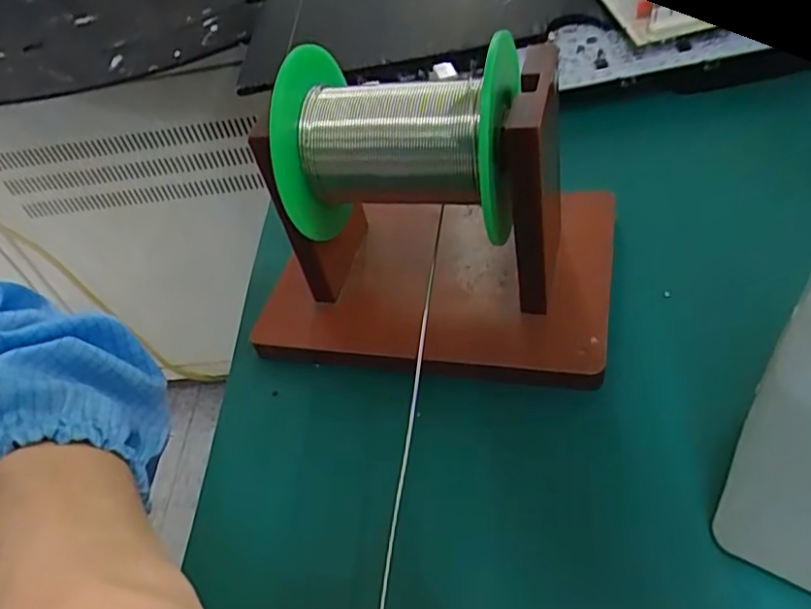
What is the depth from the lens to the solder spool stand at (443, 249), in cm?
22.8
